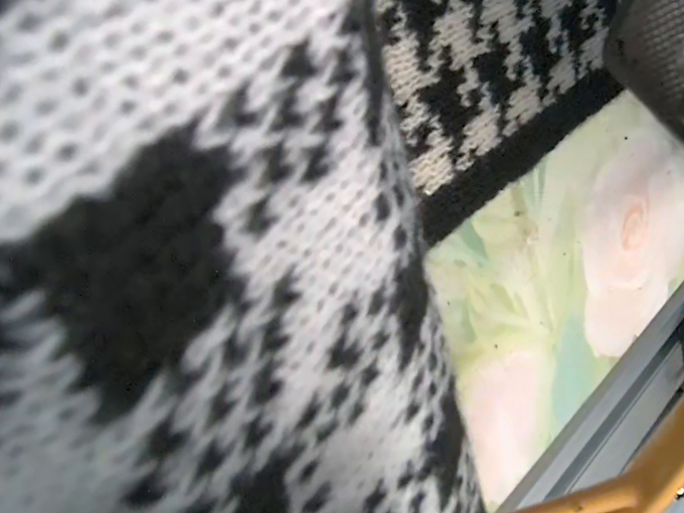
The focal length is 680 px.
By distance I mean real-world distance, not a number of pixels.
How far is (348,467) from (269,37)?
0.06 m

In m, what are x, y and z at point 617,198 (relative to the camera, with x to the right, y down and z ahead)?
(0.109, -0.022, 0.262)

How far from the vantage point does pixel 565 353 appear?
0.25 metres

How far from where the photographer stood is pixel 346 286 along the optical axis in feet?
0.31

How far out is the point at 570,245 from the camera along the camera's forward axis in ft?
0.80

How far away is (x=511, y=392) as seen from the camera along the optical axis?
9.13 inches

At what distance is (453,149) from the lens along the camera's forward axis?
17.1 cm

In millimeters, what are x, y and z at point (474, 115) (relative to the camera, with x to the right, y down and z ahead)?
(35, -35, 173)

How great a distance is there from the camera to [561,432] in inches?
10.26

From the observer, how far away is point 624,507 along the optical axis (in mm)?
163

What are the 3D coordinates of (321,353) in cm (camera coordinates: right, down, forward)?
(-0.3, 1.2, 9.3)

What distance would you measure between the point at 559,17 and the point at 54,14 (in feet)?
0.54

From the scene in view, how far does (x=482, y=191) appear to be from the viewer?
18.2cm

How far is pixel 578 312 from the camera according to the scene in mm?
255
